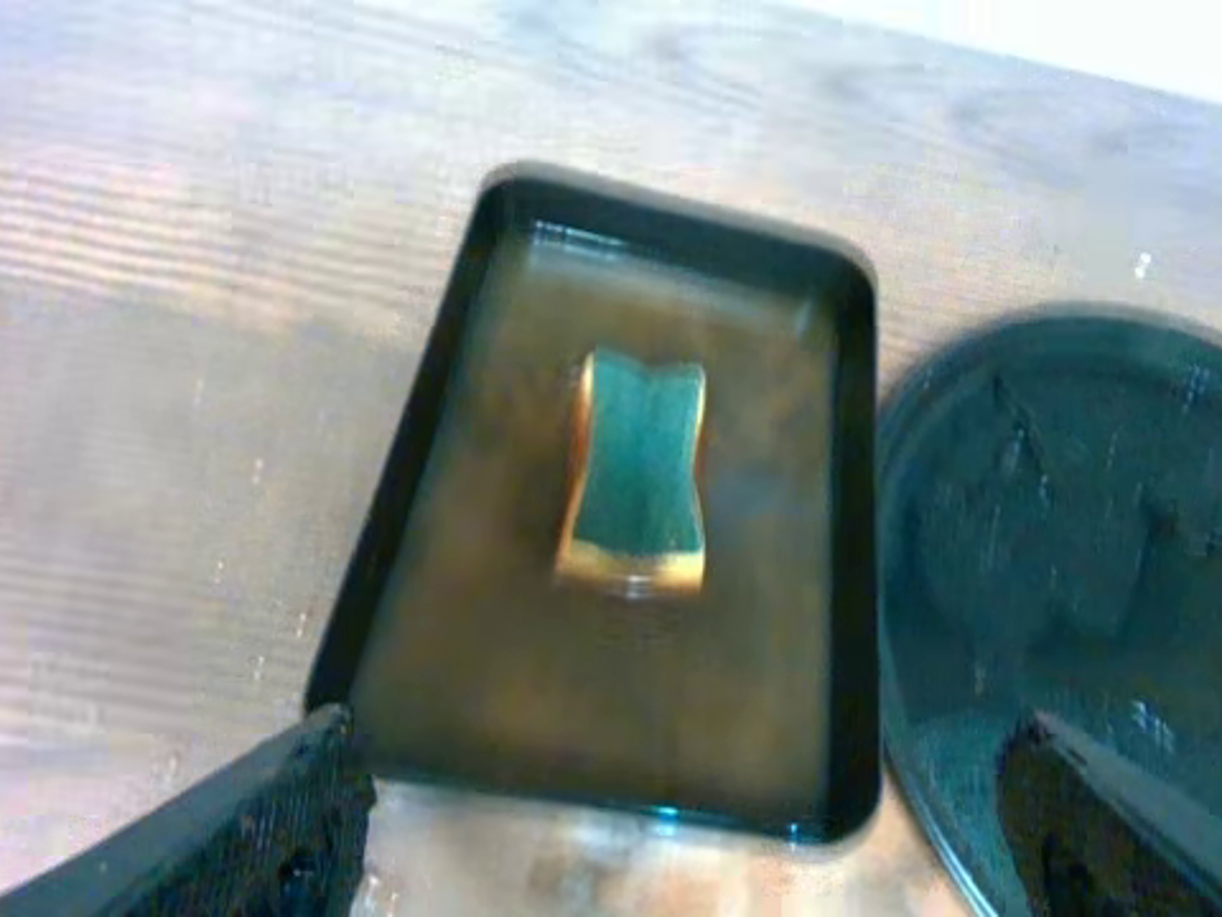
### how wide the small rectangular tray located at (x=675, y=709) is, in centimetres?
About 19.4 centimetres

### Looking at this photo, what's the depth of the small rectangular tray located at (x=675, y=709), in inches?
About 12.1 inches

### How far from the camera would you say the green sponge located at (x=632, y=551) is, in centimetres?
About 30.5 centimetres

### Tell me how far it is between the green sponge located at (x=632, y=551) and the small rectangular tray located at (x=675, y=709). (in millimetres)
About 61 millimetres

